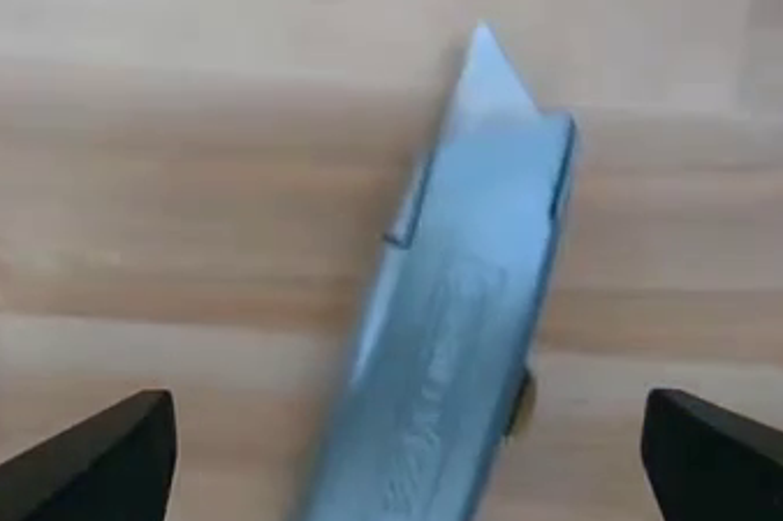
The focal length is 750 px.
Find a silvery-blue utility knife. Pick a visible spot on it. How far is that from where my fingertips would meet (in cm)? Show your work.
Where the fingertips would meet: at (417, 419), depth ≈ 10.9 cm
Silvery-blue utility knife: at (415, 424), depth ≈ 12.4 cm
Ahead = object depth - fingertip depth = 12.4 - 10.9 = 1.5 cm
Right of the fingertips ≈ 0.1 cm
Down from the fingertips ≈ 0.4 cm
Total distance = √(ahead² + right² + down²) = √(1.5² + 0.1² + 0.4²) = 1.6 cm
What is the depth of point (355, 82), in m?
0.12
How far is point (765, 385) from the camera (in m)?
0.13
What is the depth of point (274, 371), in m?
0.13
